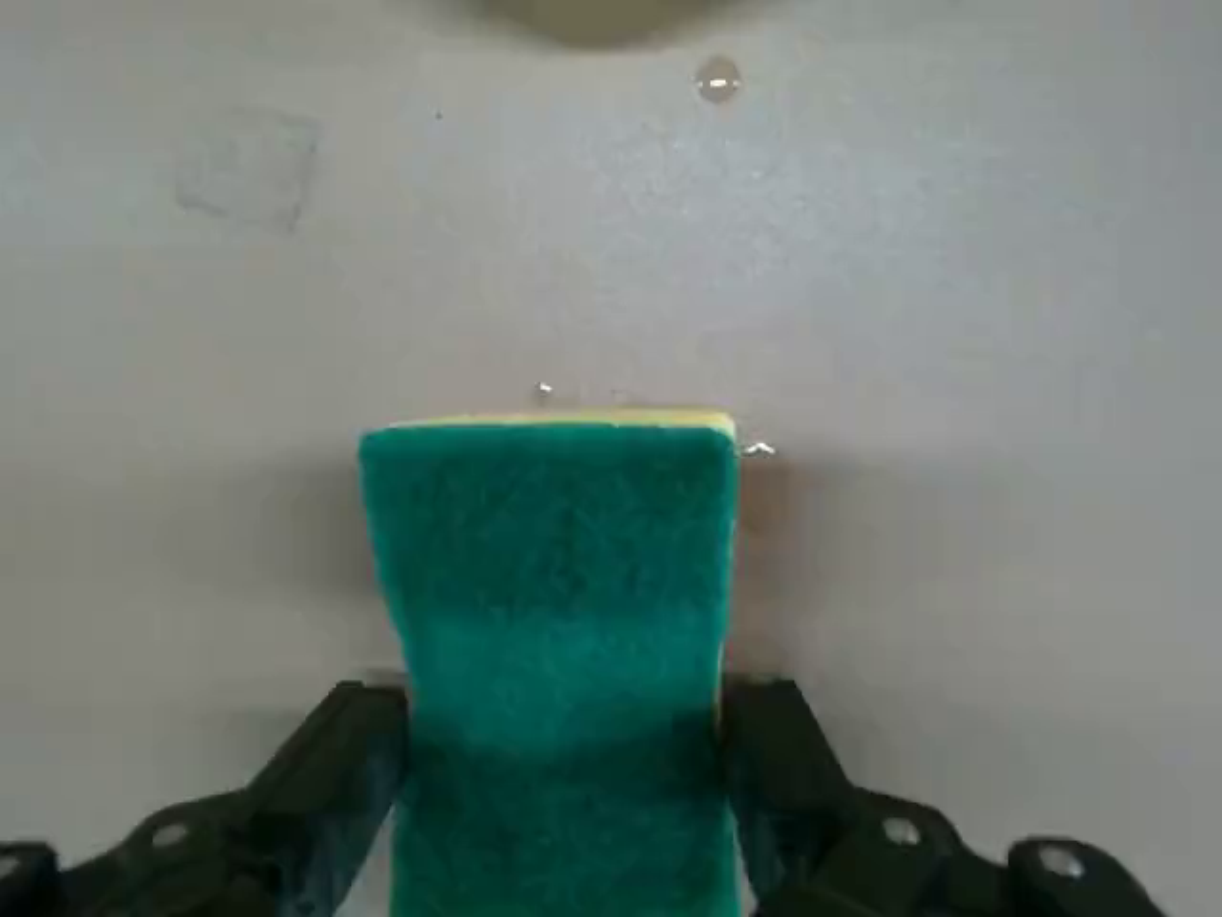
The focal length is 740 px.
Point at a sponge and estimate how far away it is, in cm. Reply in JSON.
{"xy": [554, 545], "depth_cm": 13.2}
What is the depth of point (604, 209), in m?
0.152
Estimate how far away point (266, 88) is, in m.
0.154
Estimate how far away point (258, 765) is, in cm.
17.4
